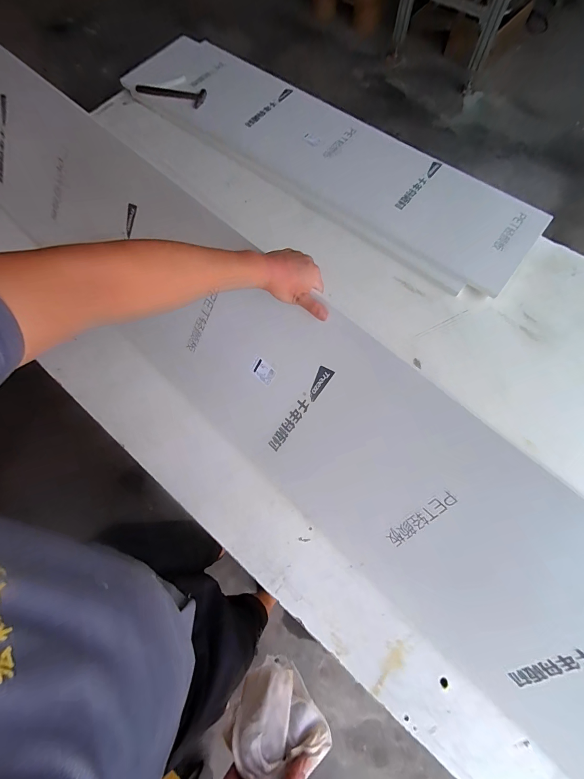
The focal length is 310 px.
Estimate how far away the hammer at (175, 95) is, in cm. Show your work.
Opposite edges: (135, 91), (206, 95)
True span across the view ≈ 23.6 cm
Span in the image = √((206 − 135)² + (95 − 91)²) = 71 px
Depth = focal length × true span / span in the image = 310 × 23.6 / 71 = 103.0 cm
